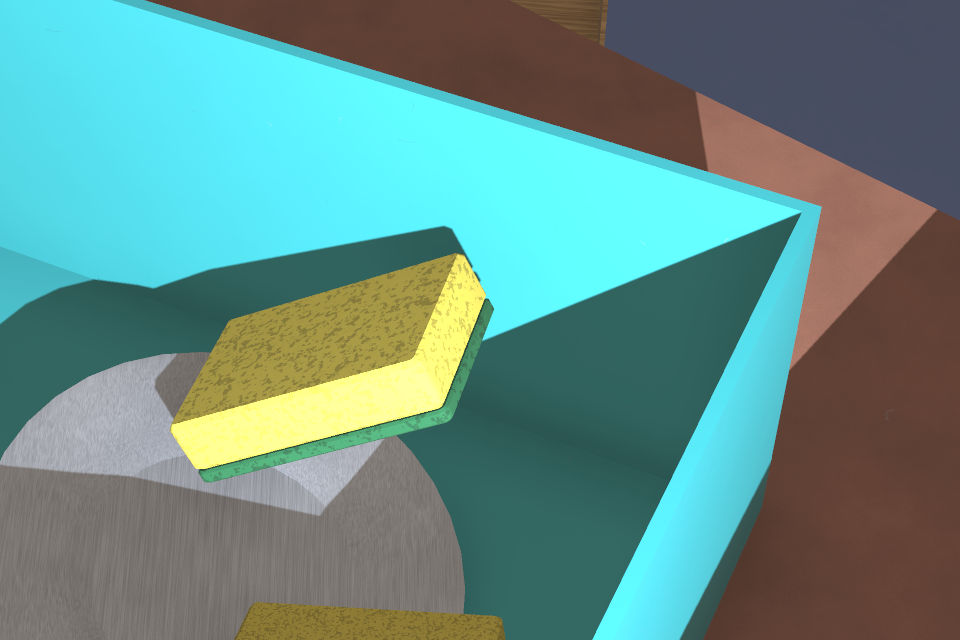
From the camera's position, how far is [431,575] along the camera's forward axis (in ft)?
2.598

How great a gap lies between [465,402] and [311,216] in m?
0.107

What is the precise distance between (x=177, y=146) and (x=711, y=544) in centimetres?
27.8

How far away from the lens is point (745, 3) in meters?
2.471

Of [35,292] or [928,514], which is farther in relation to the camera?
[35,292]

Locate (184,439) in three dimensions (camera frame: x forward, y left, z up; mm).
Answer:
(754, 111, -45)

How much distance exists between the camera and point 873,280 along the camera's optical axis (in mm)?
930

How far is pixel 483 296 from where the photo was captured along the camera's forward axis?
766 millimetres

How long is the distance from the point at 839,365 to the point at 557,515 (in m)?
0.156

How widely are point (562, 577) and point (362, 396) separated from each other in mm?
135

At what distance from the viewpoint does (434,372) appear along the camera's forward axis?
715 millimetres

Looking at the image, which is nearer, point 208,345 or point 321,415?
point 321,415

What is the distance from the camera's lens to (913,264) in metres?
0.938

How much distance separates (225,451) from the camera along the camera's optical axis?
753 mm

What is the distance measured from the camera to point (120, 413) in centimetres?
79.2

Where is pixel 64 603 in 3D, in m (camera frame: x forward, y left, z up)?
(0.742, 0.153, -0.105)

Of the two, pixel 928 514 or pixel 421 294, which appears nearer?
pixel 421 294

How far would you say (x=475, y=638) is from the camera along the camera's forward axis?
712 millimetres

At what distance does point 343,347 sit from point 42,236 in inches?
8.99

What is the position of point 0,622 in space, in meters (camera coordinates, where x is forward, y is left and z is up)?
(0.722, 0.172, -0.109)

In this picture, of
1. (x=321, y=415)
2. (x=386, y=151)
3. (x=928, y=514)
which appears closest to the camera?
(x=321, y=415)

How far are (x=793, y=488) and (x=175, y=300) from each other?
0.934 ft

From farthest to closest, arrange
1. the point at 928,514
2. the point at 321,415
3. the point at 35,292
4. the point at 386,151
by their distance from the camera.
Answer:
the point at 35,292 → the point at 928,514 → the point at 386,151 → the point at 321,415
